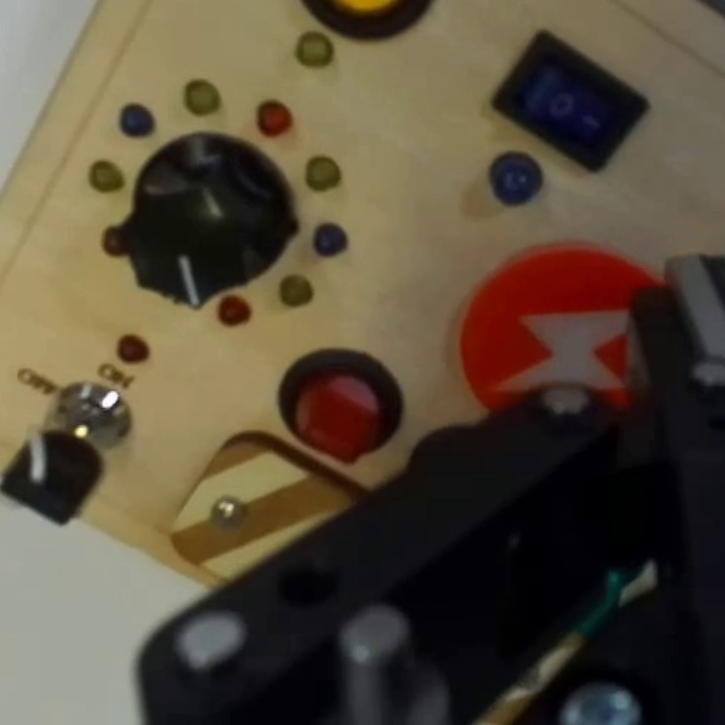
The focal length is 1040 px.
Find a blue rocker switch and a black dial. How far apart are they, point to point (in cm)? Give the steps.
Blue rocker switch: at (573, 103), depth: about 16.4 cm
Black dial: at (211, 215), depth: about 16.3 cm
Gap across the image: about 5.9 cm
Depth gap = 16.4 - 16.3 = 0.1 cm
Distance = sqrt(gap across the image^2 + depth gap^2) = sqrt(5.9^2 + 0.1^2) = 5.9 cm
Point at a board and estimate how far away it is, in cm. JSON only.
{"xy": [431, 114], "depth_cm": 16.6}
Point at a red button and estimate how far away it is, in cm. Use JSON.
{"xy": [341, 412], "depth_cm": 18.2}
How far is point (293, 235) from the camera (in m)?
0.174
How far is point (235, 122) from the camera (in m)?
0.168
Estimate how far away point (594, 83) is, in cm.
16.2
